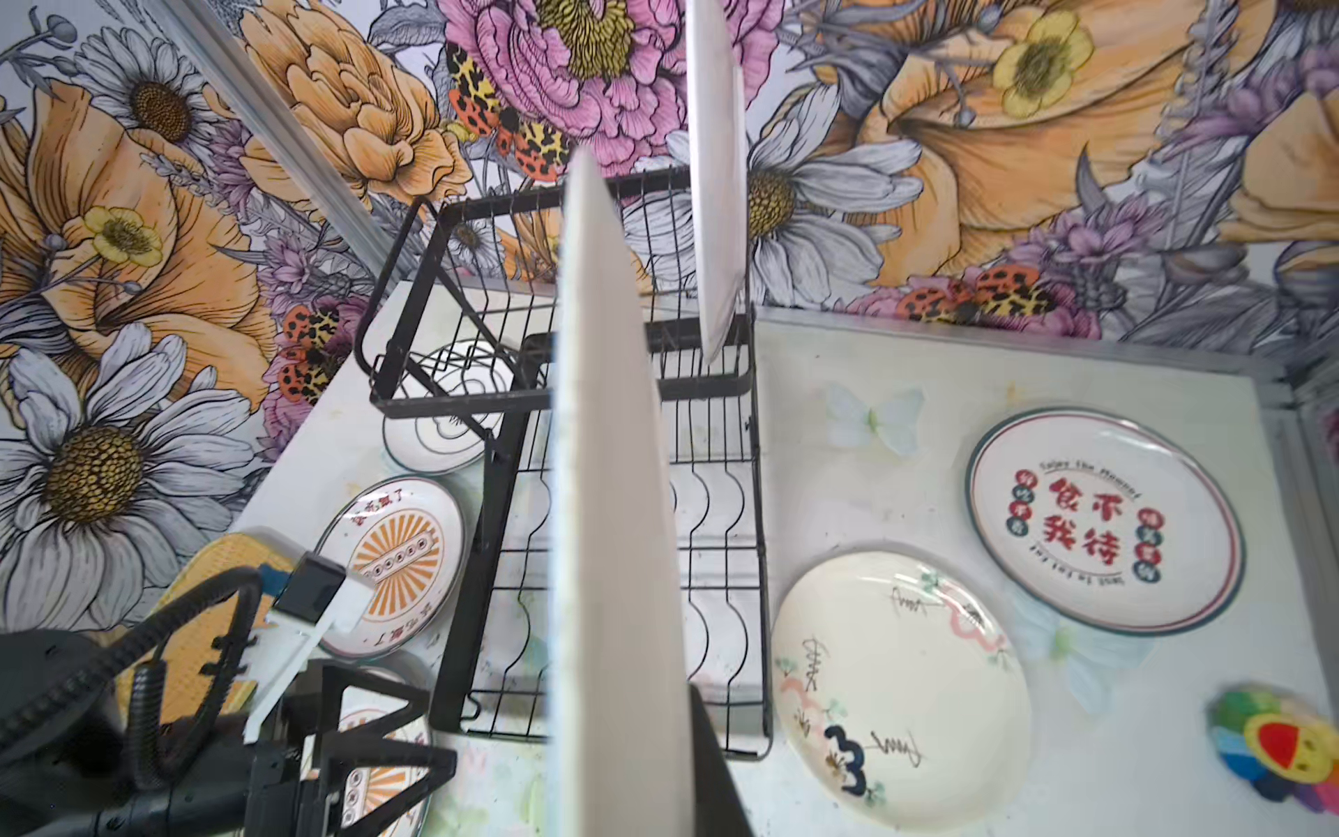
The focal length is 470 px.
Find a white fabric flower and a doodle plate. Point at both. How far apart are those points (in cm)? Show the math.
White fabric flower: pixel (114, 478), depth ≈ 55.6 cm
Doodle plate: pixel (397, 533), depth ≈ 57.0 cm
Gap across the image ≈ 33.6 cm
Depth gap = 57.0 − 55.6 = 1.4 cm
Distance = √(gap across the image² + depth gap²) = √(33.6² + 1.4²) = 33.6 cm
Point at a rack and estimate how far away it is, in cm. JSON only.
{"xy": [490, 254], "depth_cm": 74.4}
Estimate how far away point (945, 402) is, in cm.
50.8
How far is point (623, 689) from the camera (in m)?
0.063
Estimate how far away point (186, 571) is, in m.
0.579
